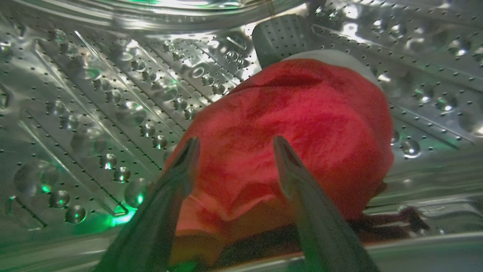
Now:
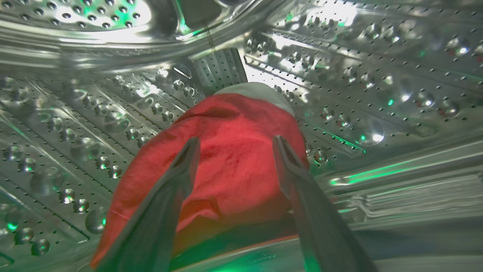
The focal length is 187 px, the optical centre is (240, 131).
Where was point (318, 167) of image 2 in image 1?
[406, 161]
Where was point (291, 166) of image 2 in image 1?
on the gripper
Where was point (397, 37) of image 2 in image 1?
out of view
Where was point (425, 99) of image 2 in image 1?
out of view
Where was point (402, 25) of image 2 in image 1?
out of view
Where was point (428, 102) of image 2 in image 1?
out of view
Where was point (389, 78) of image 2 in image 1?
out of view
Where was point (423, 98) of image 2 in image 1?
out of view
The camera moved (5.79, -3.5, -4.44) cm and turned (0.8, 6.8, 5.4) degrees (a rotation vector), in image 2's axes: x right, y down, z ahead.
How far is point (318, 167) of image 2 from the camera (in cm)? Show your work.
In image 1: (406, 161)
Lens distortion: too large to triangulate
Depth: about 28.8 cm
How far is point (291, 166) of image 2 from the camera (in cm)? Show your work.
In image 1: it moves with the camera, so can't triangulate
Depth: about 8.6 cm
